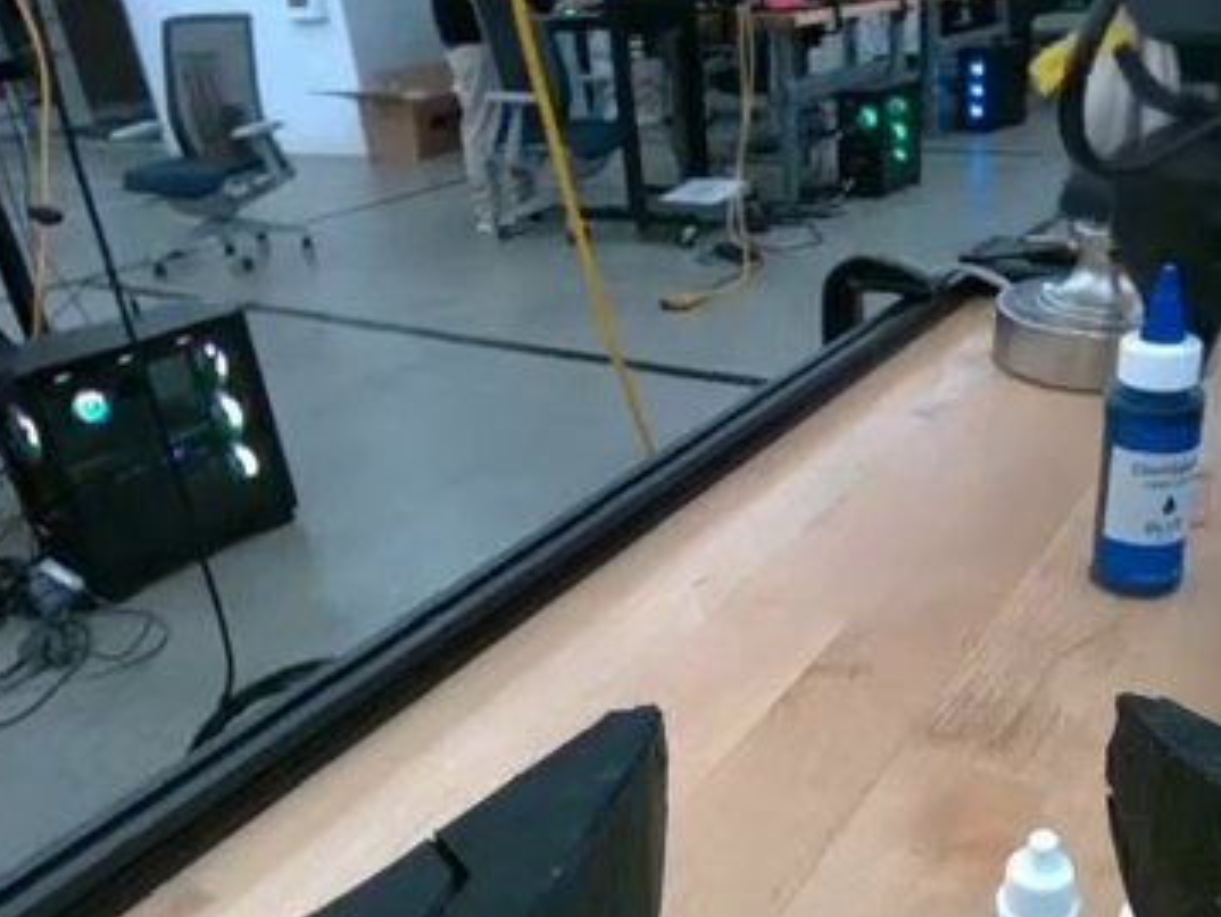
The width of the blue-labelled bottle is three centimetres.
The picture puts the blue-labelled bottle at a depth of thirty-nine centimetres.
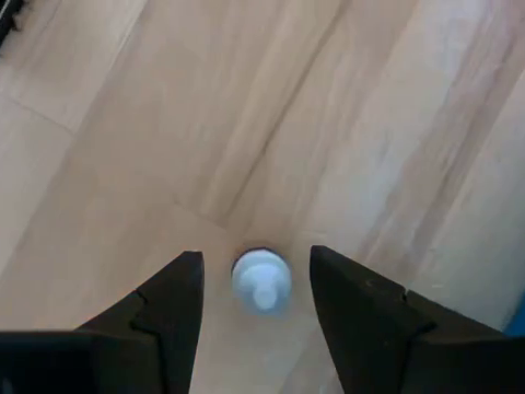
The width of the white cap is two centimetres.
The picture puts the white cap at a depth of twelve centimetres.
